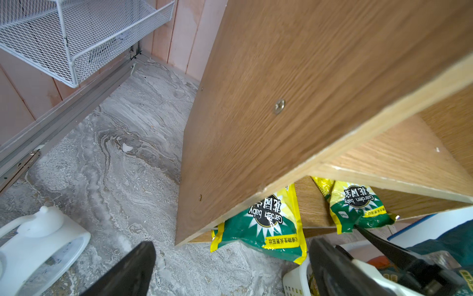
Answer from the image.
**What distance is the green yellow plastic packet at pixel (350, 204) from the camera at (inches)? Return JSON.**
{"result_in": 10.3}

